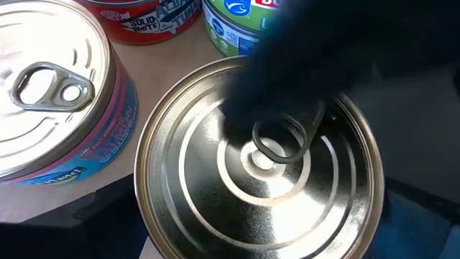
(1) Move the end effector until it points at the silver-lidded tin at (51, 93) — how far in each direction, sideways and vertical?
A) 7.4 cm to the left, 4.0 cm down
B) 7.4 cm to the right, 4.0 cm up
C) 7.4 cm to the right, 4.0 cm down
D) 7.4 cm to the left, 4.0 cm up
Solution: D)
